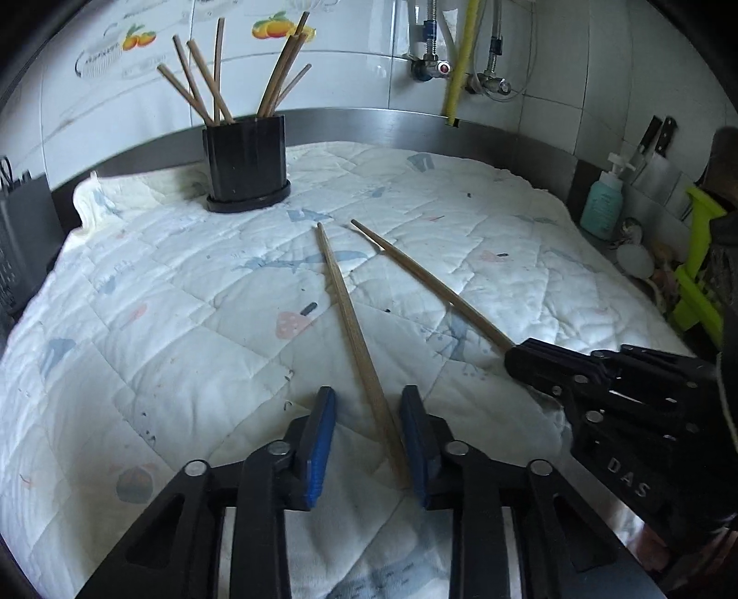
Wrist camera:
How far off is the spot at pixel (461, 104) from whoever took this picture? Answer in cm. 41.6 centimeters
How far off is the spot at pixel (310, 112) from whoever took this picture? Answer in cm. 34.8 centimeters
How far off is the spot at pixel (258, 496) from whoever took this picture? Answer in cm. 5.6 centimeters
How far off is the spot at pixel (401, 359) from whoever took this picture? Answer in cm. 14.8 centimeters
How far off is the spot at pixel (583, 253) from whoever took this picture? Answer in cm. 28.0 centimeters
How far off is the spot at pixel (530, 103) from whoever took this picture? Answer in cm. 41.6 centimeters
